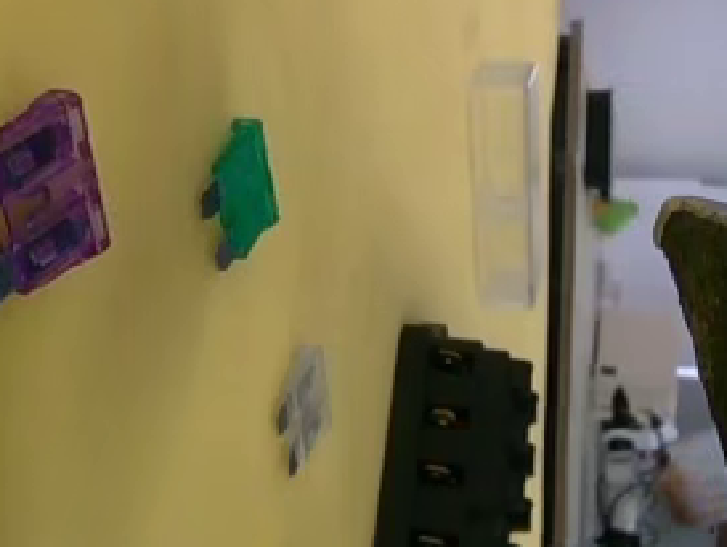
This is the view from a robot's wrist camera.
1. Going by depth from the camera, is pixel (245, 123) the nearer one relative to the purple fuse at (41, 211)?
nope
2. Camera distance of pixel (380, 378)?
10.2 inches
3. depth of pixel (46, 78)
4.1 inches
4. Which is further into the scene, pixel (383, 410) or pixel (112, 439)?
pixel (383, 410)
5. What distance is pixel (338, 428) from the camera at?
8.7 inches
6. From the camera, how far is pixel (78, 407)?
4.6 inches
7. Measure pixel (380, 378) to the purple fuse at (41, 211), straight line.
6.6 inches
